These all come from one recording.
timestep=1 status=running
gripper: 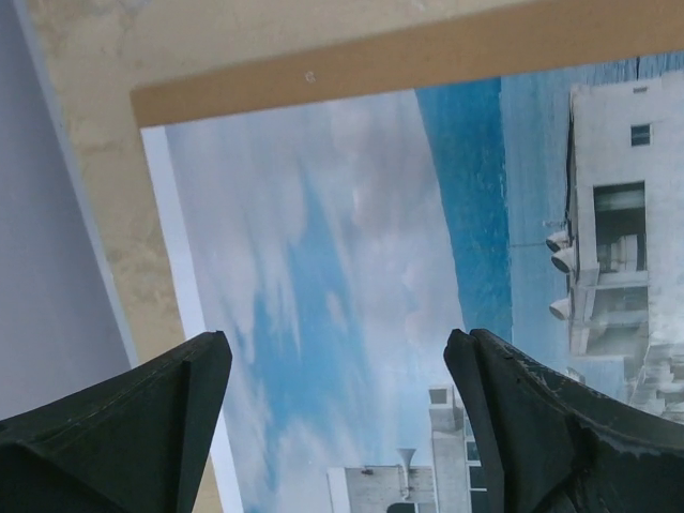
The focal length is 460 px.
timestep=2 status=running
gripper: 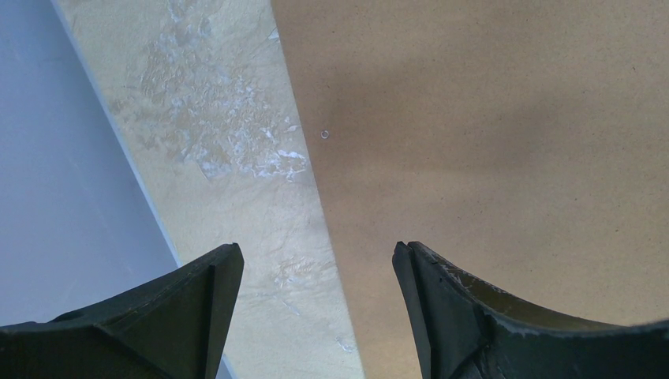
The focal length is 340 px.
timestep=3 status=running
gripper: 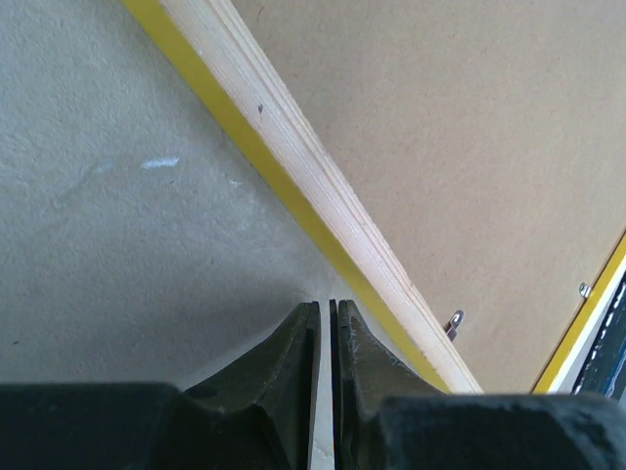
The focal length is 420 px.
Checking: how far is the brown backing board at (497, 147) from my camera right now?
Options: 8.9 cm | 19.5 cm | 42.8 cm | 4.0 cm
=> 19.5 cm
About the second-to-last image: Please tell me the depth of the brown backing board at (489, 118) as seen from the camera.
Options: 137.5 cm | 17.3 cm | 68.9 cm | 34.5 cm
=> 17.3 cm
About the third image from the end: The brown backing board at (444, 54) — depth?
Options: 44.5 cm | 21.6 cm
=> 21.6 cm
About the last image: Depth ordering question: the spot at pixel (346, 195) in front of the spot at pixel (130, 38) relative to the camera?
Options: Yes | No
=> No
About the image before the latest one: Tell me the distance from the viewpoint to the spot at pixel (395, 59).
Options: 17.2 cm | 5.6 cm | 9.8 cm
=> 17.2 cm
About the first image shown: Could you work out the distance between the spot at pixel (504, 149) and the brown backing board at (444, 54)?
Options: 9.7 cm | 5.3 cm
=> 5.3 cm
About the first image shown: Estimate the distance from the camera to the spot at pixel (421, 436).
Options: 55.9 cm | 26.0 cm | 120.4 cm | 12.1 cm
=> 26.0 cm
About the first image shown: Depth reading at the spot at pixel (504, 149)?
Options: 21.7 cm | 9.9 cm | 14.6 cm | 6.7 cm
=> 21.7 cm
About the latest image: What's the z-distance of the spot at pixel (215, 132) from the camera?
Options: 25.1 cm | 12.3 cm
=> 12.3 cm
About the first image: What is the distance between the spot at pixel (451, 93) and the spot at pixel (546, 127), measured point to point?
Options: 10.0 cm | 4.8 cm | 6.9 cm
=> 4.8 cm
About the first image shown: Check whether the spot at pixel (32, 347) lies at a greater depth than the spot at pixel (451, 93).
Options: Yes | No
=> Yes
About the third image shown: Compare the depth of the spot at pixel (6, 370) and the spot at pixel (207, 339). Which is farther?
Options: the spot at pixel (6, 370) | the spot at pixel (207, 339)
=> the spot at pixel (207, 339)
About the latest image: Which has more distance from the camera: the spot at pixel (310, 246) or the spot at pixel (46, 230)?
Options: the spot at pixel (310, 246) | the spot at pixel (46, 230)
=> the spot at pixel (310, 246)
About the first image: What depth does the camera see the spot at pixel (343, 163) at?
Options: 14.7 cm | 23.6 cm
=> 23.6 cm
